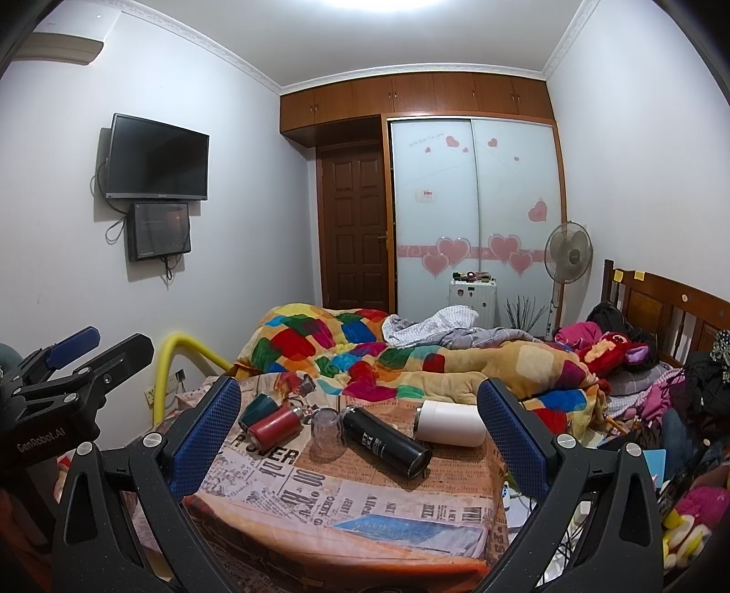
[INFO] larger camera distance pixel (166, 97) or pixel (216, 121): pixel (216, 121)
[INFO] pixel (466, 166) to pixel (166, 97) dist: 2.3 metres
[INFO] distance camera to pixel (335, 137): 2.7 metres
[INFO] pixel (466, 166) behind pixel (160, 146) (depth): 1.0 metres
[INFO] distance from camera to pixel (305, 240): 3.1 metres
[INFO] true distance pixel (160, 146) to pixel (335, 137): 2.0 metres
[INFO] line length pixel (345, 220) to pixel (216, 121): 1.8 metres
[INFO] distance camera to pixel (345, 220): 3.1 metres
